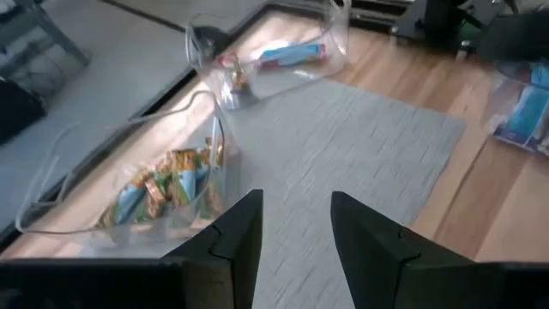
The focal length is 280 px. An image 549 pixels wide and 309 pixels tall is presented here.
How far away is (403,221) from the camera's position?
31.6 cm

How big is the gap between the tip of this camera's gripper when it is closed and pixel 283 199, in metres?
0.27

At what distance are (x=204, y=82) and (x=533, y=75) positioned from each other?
0.51 metres

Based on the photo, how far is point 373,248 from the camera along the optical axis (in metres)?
0.07

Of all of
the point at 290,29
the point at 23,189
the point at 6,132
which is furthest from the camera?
the point at 6,132

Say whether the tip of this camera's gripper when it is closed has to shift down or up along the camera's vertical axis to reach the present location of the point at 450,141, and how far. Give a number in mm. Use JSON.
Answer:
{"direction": "up", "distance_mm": 39}

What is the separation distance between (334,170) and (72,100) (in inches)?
110.78

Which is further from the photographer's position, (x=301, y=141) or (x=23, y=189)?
(x=23, y=189)

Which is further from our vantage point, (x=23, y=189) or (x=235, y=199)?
(x=23, y=189)

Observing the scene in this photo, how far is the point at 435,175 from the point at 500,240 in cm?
9.1

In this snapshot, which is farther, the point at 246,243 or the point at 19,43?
the point at 19,43

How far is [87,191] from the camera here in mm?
483

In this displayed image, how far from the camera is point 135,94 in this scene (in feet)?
7.34

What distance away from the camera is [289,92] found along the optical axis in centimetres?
47.9

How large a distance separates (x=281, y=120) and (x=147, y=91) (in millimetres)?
2119

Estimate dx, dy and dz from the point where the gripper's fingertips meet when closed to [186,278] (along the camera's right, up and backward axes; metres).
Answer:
(-0.023, 0.002, 0.071)

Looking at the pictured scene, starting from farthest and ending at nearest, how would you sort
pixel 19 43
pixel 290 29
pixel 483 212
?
pixel 19 43 → pixel 290 29 → pixel 483 212

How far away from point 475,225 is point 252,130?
322mm

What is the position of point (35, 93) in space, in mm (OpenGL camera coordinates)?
(-2246, 594, -2558)

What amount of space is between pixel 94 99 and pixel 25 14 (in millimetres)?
1038

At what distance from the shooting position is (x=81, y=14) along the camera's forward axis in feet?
11.69

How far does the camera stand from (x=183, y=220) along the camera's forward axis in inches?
15.00

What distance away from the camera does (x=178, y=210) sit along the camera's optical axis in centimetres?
37.5

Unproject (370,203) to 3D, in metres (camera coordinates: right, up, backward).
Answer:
(0.114, -0.057, -0.338)

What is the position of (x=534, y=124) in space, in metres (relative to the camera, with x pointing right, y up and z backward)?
(0.295, 0.037, -0.314)

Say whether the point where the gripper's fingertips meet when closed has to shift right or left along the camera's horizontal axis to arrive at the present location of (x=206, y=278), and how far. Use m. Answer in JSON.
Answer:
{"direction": "left", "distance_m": 0.022}

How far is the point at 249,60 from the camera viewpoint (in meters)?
0.56
